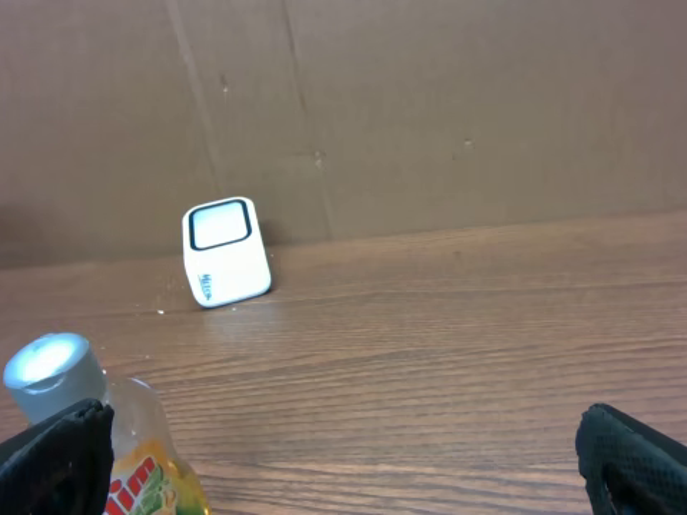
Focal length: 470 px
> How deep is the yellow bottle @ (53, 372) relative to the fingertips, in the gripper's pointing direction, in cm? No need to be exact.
7 cm
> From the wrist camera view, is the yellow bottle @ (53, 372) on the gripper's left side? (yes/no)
Yes
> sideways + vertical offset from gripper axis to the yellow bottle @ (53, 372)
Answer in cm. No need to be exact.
Left 12 cm, down 4 cm
